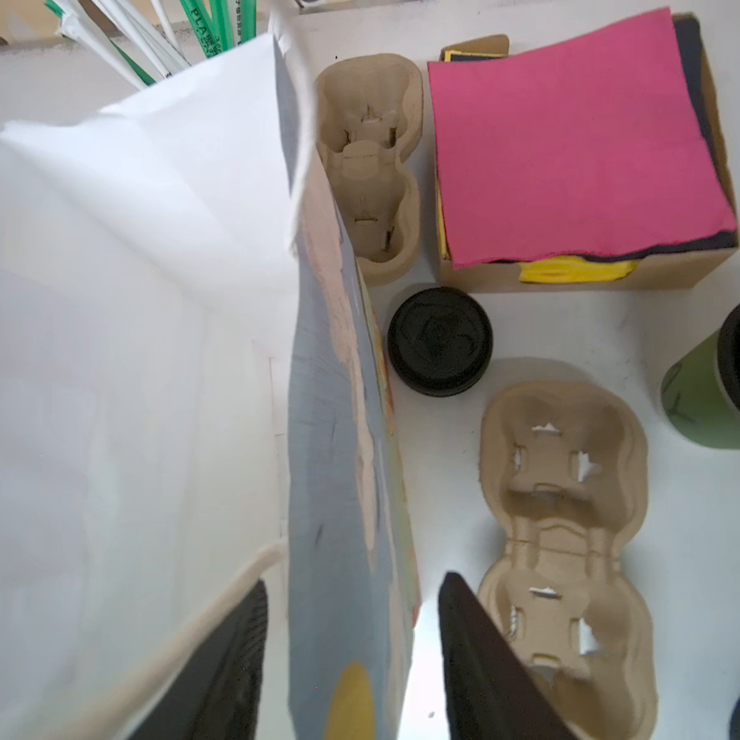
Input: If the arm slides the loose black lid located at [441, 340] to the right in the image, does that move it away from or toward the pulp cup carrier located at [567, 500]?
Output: Toward
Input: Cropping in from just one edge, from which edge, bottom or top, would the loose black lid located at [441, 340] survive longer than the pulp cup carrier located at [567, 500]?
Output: Bottom
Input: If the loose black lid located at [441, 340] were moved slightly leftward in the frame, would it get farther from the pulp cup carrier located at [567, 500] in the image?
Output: Yes
